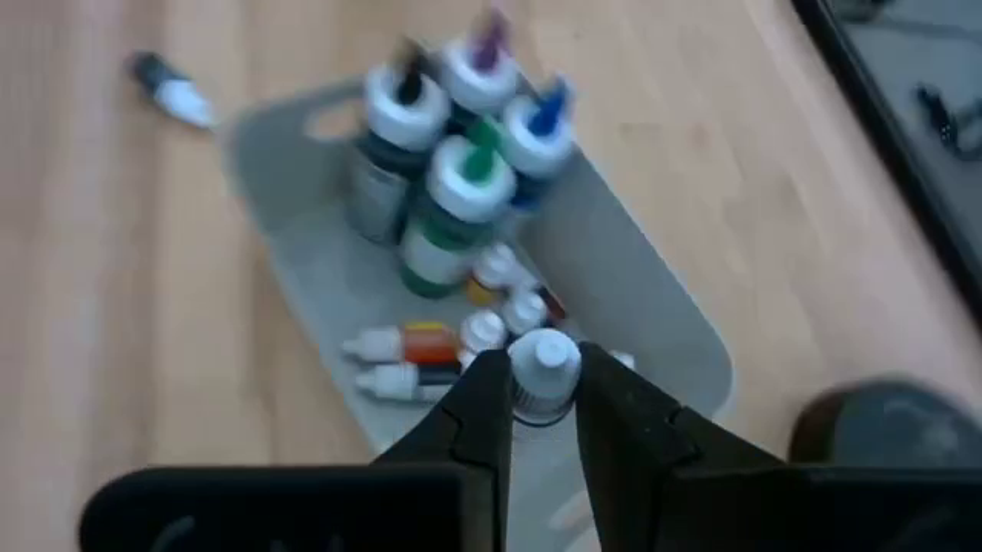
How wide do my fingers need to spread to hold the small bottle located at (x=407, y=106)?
About 28mm across.

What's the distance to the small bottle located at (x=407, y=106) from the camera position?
The depth is 184mm.

